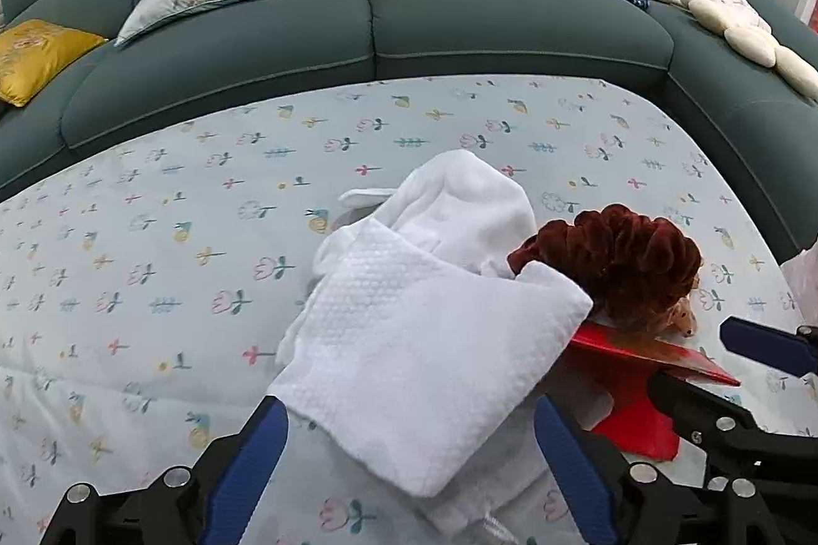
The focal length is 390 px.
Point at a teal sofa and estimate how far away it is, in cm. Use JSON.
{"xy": [469, 31], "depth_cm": 57.5}
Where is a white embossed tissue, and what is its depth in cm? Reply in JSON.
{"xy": [407, 349], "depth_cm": 15.8}
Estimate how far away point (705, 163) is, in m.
0.259
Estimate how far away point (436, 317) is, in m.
0.158
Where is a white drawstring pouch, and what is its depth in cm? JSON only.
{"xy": [475, 494], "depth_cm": 14.7}
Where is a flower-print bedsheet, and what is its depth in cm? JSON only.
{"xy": [94, 274], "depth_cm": 20.7}
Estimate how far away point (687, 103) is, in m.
0.607
